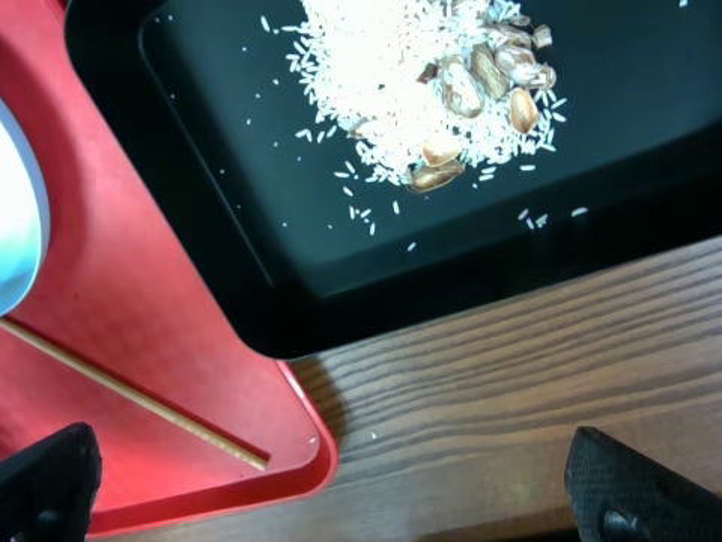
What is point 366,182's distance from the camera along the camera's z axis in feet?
0.790

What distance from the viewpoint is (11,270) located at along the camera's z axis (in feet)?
0.958

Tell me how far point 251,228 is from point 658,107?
0.641ft

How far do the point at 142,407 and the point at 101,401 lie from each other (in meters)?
0.033

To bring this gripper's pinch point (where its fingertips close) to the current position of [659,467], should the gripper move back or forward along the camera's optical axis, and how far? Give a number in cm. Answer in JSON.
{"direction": "back", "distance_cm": 1.9}

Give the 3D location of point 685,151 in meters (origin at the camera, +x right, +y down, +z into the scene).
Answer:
(0.138, -0.051, 0.215)

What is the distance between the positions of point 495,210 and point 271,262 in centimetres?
12.1

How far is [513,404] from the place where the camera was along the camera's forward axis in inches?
11.45

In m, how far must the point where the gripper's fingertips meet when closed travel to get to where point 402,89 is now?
0.166

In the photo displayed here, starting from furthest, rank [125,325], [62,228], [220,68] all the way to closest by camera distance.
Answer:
[125,325] > [62,228] > [220,68]

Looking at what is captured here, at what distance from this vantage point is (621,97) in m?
0.209

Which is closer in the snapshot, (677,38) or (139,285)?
(677,38)

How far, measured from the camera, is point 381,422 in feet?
1.025

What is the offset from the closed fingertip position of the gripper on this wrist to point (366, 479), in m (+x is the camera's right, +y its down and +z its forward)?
(0.009, 0.109, 0.243)

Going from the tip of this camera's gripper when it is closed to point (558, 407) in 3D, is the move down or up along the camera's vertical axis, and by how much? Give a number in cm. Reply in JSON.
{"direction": "down", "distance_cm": 4.4}

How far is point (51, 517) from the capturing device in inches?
3.07

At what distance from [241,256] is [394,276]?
83 mm

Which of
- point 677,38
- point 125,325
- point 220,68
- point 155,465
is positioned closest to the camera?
point 677,38

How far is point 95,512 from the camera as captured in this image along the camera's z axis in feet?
1.336

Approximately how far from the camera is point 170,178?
9.03 inches

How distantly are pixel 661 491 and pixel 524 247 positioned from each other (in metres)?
0.178

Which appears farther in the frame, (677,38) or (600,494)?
(677,38)

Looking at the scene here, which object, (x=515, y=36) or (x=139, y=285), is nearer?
(x=515, y=36)

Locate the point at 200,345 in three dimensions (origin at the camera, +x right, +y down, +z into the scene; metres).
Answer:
(-0.102, 0.047, 0.304)

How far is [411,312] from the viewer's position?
23.8 cm

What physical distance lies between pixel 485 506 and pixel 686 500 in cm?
29.6

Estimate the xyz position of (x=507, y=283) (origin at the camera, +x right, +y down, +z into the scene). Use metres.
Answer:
(0.066, 0.006, 0.226)
